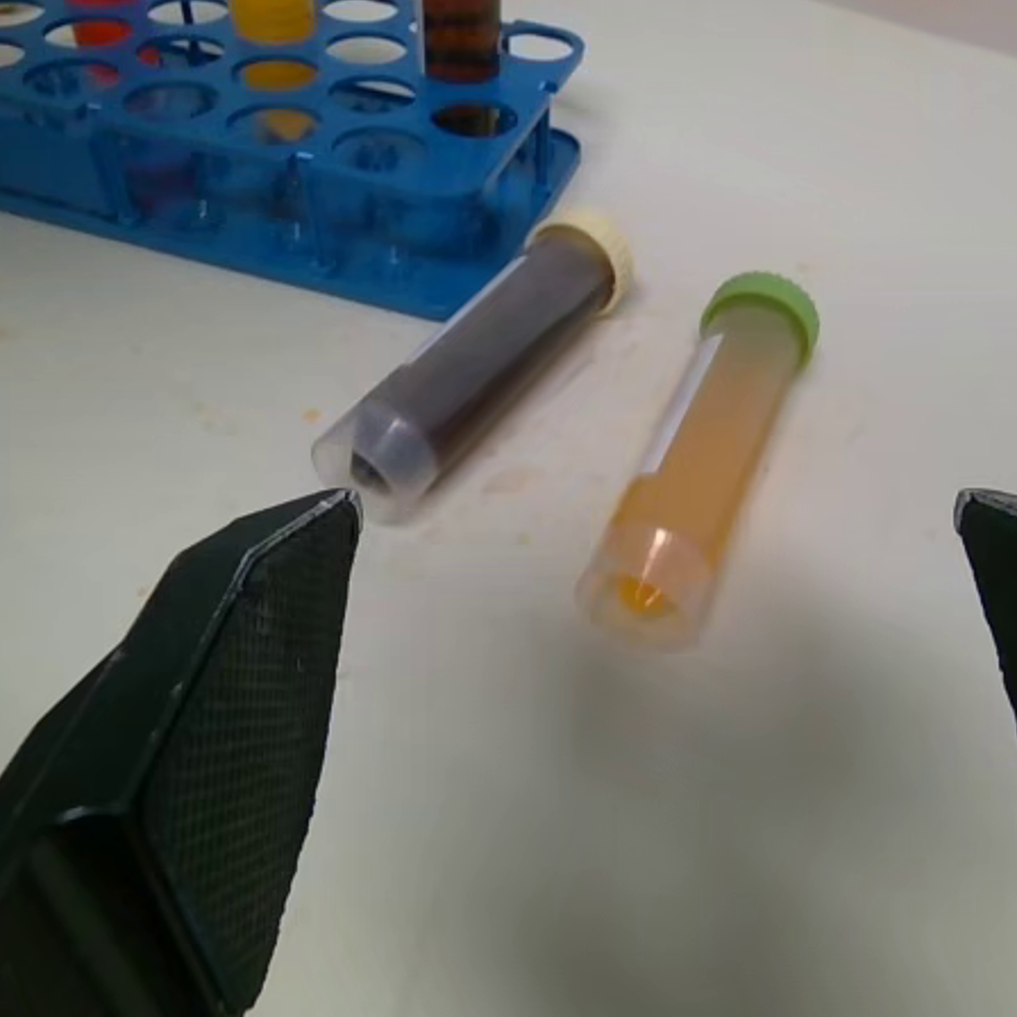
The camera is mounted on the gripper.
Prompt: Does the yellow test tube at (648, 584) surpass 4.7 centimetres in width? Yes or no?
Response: No.

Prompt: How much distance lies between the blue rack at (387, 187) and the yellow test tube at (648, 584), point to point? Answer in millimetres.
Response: 139

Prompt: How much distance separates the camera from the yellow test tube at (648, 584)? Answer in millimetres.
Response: 204

